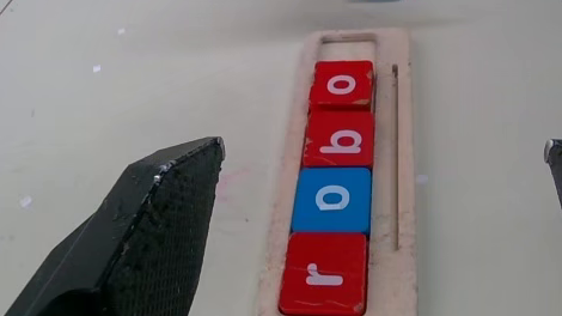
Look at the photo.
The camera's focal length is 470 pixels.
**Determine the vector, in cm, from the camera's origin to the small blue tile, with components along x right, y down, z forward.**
0.0, 2.8, 19.6

